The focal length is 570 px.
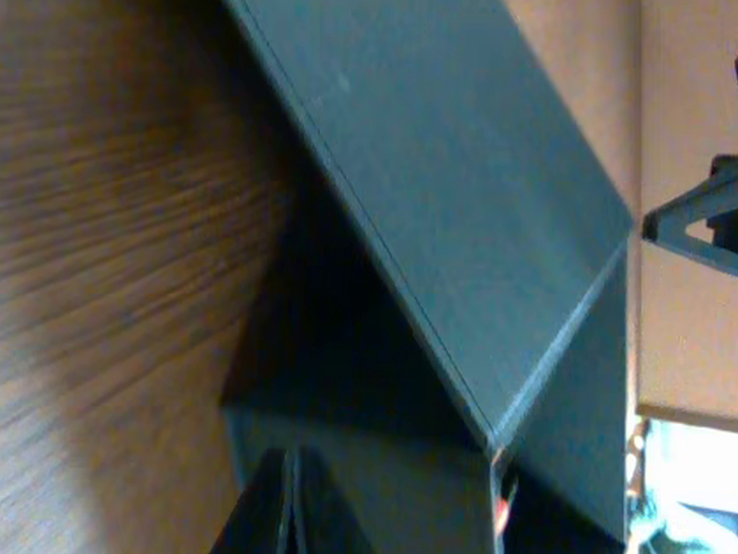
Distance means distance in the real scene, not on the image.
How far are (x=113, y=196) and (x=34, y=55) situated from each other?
0.035 metres

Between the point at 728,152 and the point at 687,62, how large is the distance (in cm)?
14.0

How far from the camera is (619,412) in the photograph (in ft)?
1.009

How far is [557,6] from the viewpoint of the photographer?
0.475 metres

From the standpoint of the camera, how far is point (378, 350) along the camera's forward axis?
0.195 metres

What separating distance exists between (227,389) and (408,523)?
0.213 ft

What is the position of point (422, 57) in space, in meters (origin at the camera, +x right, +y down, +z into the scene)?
(0.016, -0.066, 0.175)

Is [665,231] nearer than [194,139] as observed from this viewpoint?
No

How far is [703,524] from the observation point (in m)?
2.482

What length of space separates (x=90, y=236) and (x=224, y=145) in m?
0.053

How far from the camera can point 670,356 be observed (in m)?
0.995

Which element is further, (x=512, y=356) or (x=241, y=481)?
(x=241, y=481)

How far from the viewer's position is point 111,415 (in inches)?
5.37

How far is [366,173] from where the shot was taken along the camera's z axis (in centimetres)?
12.9

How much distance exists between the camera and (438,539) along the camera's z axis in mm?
143

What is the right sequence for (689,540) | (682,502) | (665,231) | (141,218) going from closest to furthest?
(141,218) < (665,231) < (689,540) < (682,502)

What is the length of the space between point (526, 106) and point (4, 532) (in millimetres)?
220

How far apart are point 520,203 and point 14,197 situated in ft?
0.477

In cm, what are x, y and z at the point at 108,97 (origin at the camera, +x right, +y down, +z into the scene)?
(-6.4, -4.4, 13.2)

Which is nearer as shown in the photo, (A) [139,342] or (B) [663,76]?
(A) [139,342]

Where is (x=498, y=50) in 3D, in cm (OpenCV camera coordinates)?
(5.0, -9.0, 23.4)

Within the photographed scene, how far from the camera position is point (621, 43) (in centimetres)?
71.9

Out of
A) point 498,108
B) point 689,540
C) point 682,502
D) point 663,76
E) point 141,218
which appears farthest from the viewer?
point 682,502
